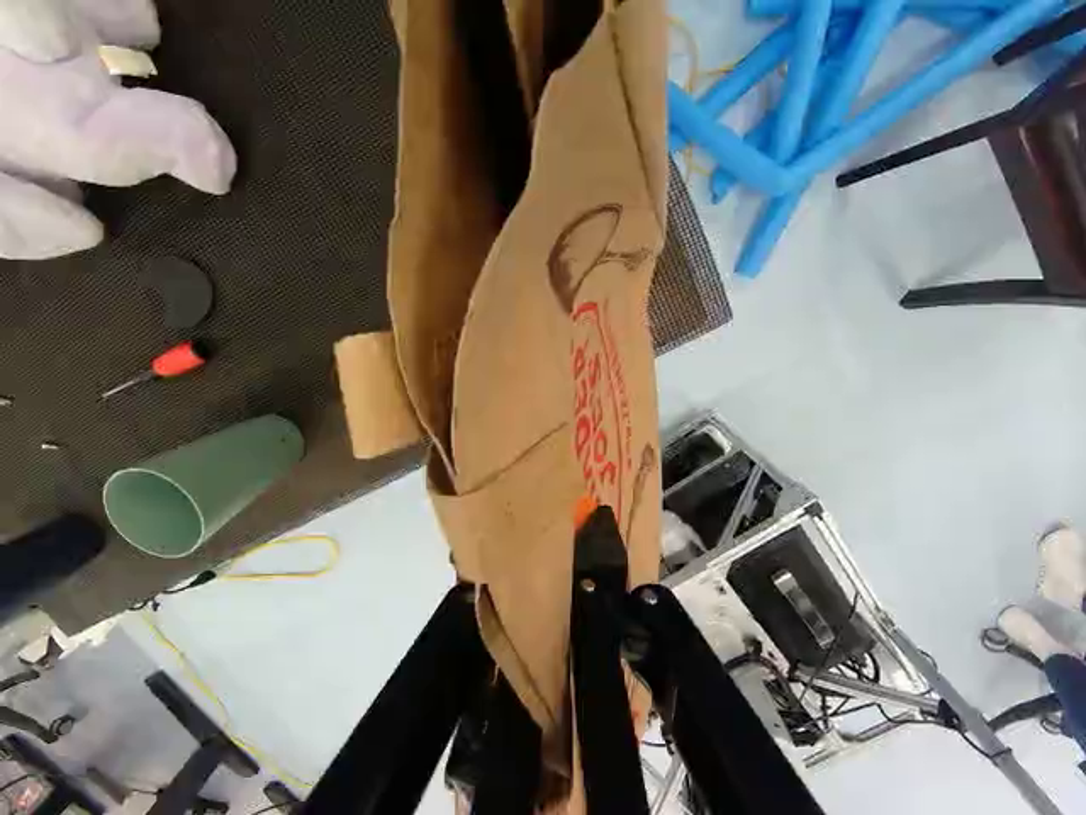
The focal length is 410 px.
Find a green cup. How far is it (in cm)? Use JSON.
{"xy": [167, 513], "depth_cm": 37.9}
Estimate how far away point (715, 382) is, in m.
1.102
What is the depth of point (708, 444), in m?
1.045
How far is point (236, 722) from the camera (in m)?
1.568
